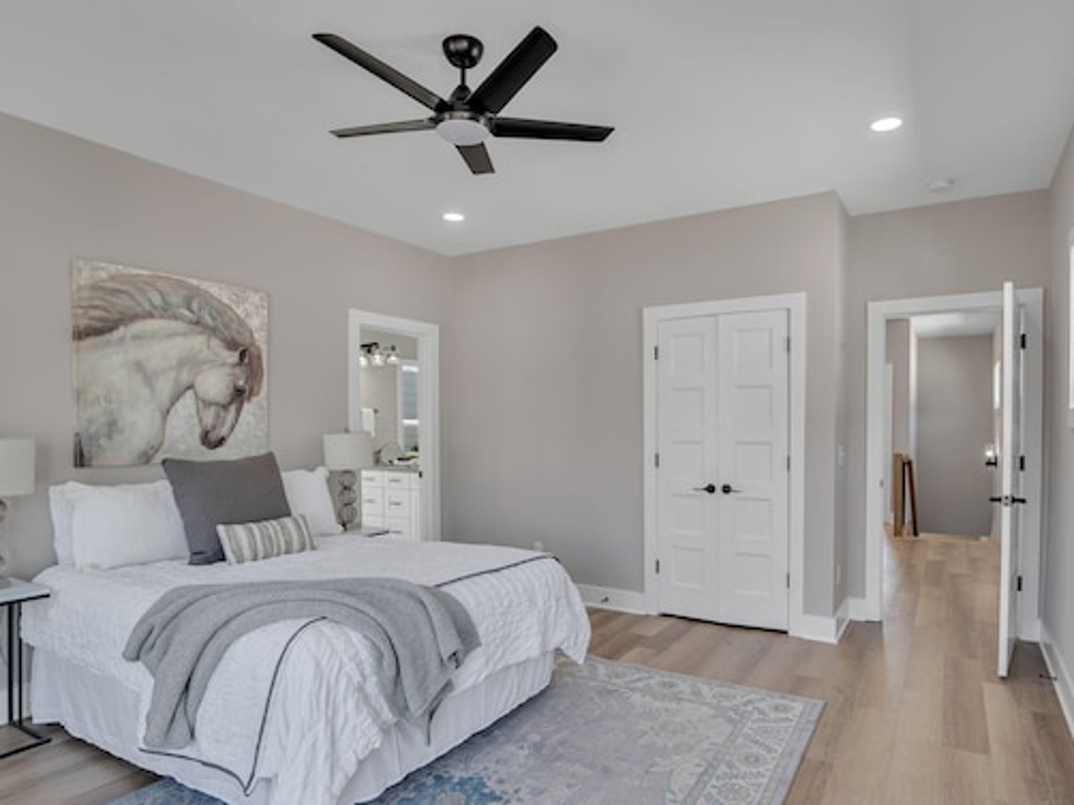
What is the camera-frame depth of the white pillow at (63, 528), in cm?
309.0
